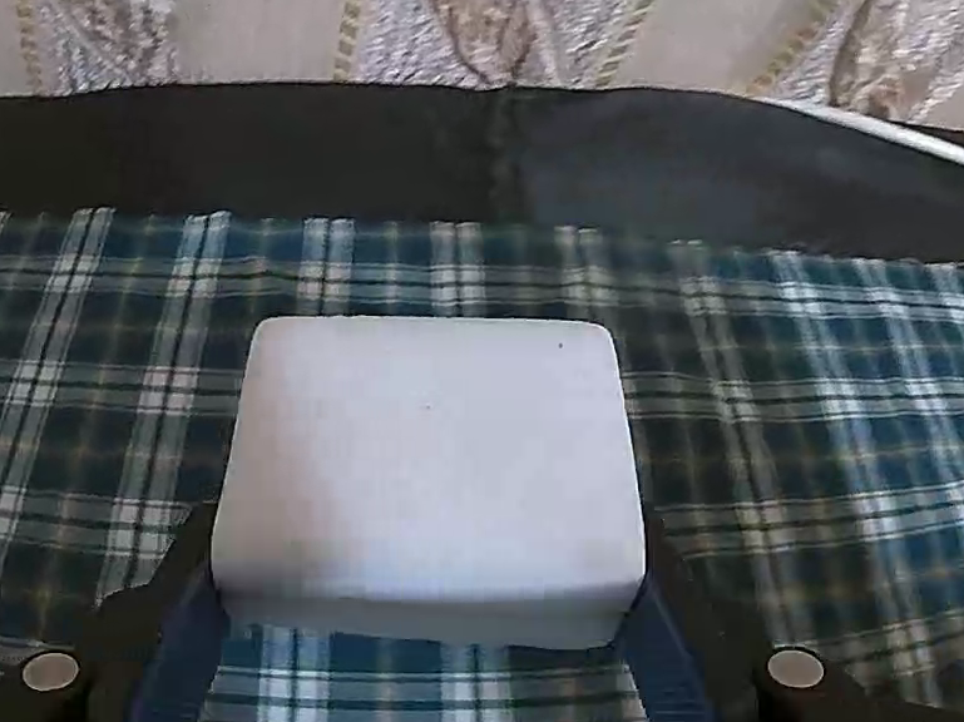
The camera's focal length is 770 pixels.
From the lens, the white foam block is about 10.4 cm away.
The true width of the white foam block is 5.8 cm.
